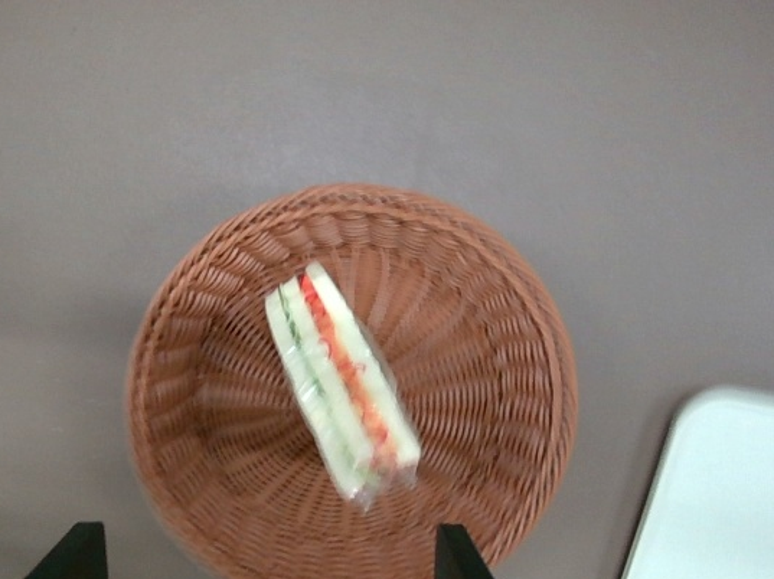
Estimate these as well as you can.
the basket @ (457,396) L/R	right
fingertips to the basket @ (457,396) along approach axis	9.4 in
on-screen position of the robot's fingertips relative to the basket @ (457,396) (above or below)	below
